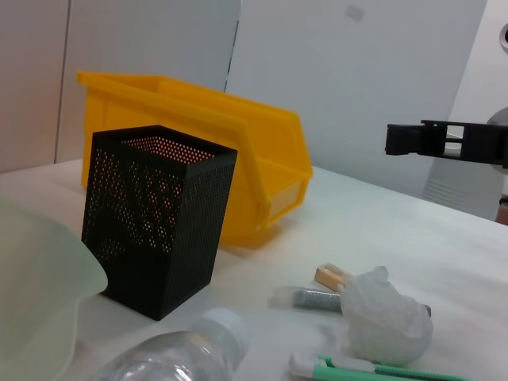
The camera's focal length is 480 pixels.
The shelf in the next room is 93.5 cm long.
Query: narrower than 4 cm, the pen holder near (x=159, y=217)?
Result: no
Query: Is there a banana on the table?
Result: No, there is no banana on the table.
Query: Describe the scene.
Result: A white tabletop holds a yellow plastic bin, a black mesh holder, a clear plastic bottle and a crumpled white item. Some small items, including a grey stick-like object and something green and white, lie near the front. A black gripper-like part reaches in from the right.
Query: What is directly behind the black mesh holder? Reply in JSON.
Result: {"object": "yellow plastic bin"}
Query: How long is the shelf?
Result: The shelf is 93.5 cm long.
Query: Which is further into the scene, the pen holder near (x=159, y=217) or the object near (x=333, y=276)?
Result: the object near (x=333, y=276)
